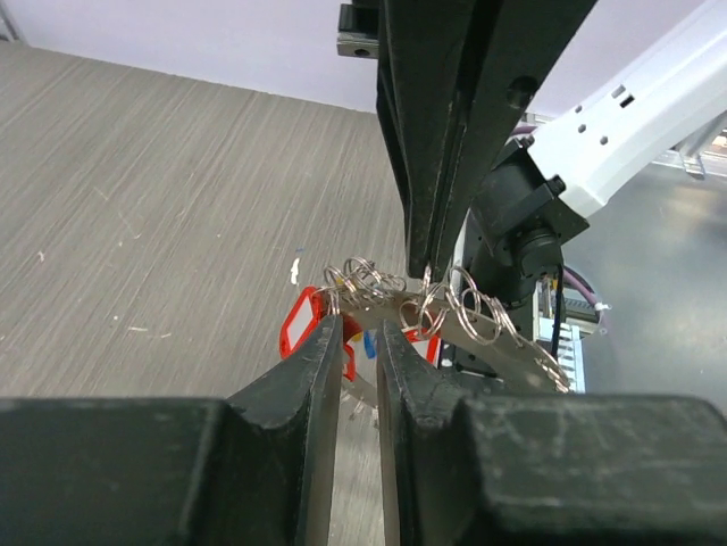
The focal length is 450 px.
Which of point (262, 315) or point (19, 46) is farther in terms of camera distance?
point (19, 46)

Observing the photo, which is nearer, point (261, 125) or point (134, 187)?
point (134, 187)

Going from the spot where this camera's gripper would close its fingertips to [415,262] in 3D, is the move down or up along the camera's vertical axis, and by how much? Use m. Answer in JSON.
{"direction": "up", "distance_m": 0.022}

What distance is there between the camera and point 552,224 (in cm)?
32.6

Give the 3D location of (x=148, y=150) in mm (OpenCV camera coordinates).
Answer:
(-258, -149, 530)

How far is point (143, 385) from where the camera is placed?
1.196ft

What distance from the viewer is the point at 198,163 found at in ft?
1.717

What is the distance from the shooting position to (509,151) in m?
0.337

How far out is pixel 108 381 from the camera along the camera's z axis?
36.5 centimetres

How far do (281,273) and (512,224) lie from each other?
226 mm

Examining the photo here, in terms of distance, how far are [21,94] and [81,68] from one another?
8.6 cm

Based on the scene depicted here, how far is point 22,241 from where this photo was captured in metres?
0.440

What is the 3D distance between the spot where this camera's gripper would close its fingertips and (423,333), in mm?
46

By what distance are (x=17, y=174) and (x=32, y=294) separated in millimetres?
175

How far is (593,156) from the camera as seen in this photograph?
0.968ft

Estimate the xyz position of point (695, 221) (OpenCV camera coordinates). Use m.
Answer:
(0.394, -0.064, 0.522)

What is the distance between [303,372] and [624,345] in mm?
416

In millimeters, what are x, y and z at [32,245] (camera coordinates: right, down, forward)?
(-329, -30, 438)

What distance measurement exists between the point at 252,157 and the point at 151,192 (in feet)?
0.399

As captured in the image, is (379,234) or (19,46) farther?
(19,46)

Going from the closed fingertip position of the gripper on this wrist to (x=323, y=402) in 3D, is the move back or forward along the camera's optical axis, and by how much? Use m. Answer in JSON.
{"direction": "back", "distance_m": 0.066}

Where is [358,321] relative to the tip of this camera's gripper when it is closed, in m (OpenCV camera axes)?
(0.000, 0.003, 0.042)

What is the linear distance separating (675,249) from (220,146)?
54.2 cm

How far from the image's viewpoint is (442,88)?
122mm

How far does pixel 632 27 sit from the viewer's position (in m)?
0.517

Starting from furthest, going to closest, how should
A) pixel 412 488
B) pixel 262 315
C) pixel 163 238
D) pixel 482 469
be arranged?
pixel 163 238, pixel 262 315, pixel 412 488, pixel 482 469

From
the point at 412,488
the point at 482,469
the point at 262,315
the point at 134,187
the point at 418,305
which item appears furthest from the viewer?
the point at 134,187
